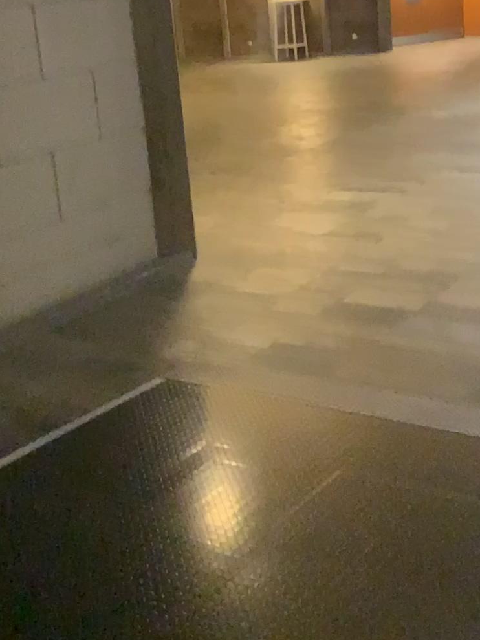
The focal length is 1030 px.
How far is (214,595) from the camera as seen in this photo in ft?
9.42

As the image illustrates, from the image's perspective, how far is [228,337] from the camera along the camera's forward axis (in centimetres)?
502

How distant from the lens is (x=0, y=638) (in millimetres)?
2735

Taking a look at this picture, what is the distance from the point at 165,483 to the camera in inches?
140

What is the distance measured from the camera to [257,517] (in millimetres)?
3283

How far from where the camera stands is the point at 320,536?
3.15 metres
